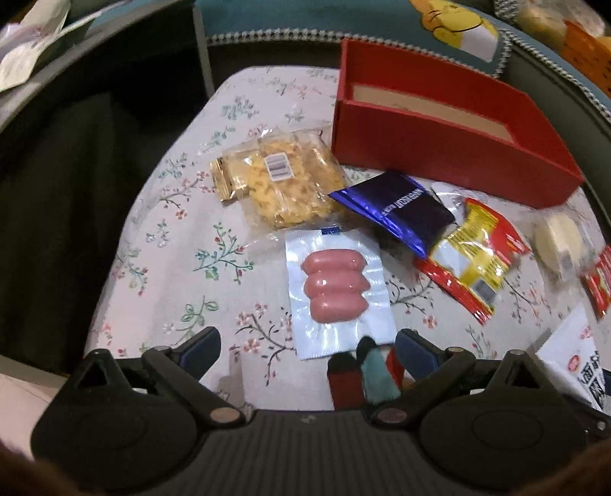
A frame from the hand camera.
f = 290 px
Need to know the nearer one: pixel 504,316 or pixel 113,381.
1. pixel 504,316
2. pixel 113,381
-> 2.
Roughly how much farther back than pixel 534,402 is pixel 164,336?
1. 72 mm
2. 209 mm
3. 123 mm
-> 3.
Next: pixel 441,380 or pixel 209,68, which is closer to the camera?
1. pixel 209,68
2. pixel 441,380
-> 2.
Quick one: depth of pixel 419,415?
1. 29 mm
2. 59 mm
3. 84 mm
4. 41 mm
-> 2.
